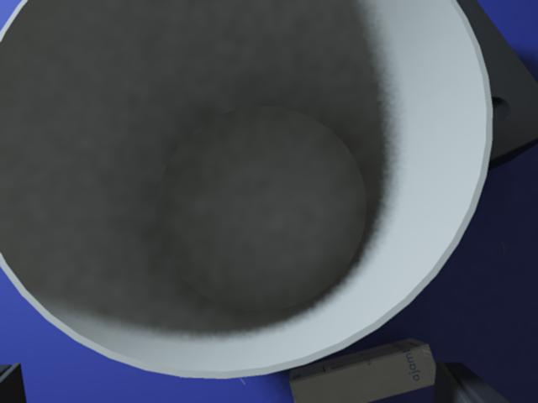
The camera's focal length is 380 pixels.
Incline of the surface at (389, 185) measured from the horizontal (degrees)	84
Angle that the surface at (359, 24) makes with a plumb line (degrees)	3
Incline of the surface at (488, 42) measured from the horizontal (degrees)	0
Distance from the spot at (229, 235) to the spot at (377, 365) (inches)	3.7
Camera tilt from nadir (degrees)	14
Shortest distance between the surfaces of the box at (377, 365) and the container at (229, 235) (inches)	1.0
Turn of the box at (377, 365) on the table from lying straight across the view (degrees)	15
